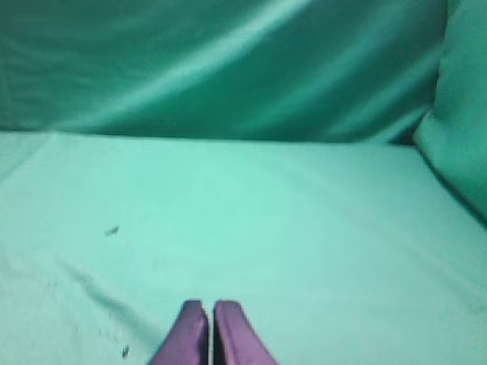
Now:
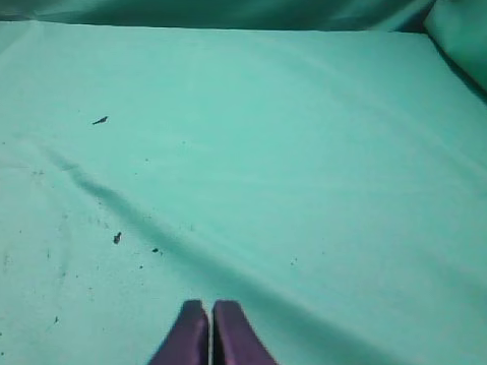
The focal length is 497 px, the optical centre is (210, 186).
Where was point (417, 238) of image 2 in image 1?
[413, 355]
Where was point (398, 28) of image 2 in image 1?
[388, 142]
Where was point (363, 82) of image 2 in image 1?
[358, 195]
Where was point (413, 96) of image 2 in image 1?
[405, 209]
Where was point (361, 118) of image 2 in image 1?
[357, 230]
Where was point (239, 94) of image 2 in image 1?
[242, 204]
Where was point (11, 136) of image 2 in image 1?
[29, 246]
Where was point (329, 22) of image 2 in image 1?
[325, 136]
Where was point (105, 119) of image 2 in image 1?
[116, 229]
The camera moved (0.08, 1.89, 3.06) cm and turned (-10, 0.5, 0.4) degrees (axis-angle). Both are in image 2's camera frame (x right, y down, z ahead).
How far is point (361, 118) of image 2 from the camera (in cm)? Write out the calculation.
Same point in image 1: (357, 230)
Lens distortion: small
With the camera's turn undone = (357, 230) rotated by (10, -0.5, -0.4) degrees = (352, 142)
Disparity in y = 142 − 118 = 24 px
Pixels from centre = 142 − 186 = -44 px
Depth = (focal length × move down − pixels from centre × move ahead) ÷ disparity = (497 × 1.89 − (-44) × 3.06) ÷ 24 = (939.33 − (-134.64)) ÷ 24 = 1073.97 ÷ 24 = 44.7 cm
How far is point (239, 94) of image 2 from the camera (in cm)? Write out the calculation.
Same point in image 1: (242, 204)
Lens distortion: small
With the camera's turn undone = (242, 204) rotated by (10, -0.5, -0.4) degrees = (238, 117)
Disparity in y = 117 − 94 = 23 px
Pixels from centre = 117 − 186 = -69 px
Depth = (focal length × move down − pixels from centre × move ahead) ÷ disparity = (497 × 1.89 − (-69) × 3.06) ÷ 23 = (939.33 − (-211.14)) ÷ 23 = 1150.47 ÷ 23 = 50.0 cm
